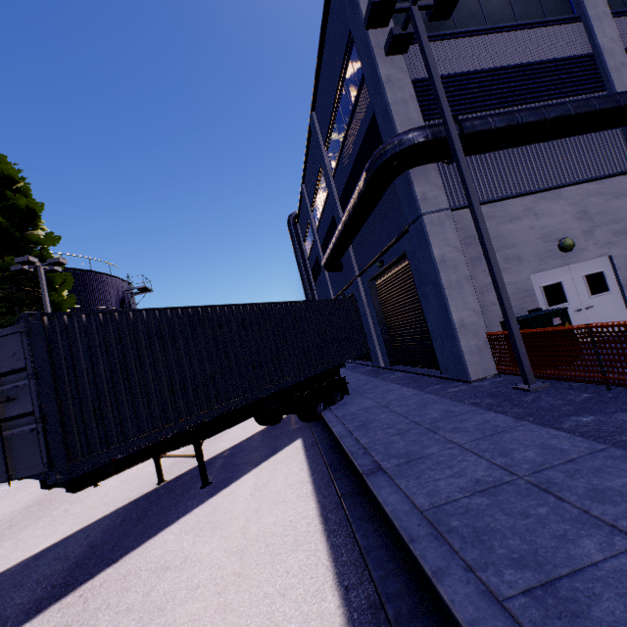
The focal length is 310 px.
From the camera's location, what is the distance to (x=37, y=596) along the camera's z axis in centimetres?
417

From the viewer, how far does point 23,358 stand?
4.49 m

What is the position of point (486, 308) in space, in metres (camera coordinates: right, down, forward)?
(5.18, -0.16, 9.40)

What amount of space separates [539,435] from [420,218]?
6680 mm

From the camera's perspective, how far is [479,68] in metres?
10.4

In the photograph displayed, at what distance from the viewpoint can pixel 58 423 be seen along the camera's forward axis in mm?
4480

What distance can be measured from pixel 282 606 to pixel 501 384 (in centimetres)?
724

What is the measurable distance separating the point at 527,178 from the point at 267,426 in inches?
461

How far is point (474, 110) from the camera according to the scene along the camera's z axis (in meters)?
10.2

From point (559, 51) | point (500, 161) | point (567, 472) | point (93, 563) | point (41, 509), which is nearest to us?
point (567, 472)

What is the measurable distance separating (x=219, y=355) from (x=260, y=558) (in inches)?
165

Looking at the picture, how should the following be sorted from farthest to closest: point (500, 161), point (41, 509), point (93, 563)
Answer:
point (500, 161), point (41, 509), point (93, 563)

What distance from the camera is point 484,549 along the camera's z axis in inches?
106

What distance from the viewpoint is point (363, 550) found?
3357mm

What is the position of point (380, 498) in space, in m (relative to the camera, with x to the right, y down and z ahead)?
(0.83, 2.28, 3.87)

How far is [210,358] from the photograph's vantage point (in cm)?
687

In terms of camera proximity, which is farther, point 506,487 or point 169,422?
point 169,422

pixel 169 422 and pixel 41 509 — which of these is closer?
pixel 169 422

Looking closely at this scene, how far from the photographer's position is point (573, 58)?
10.8 metres

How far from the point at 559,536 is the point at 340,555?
6.95 feet

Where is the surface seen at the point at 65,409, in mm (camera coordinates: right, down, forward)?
(-3676, 1414, 4641)

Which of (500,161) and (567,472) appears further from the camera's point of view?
(500,161)

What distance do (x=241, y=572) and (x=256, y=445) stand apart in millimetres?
5139
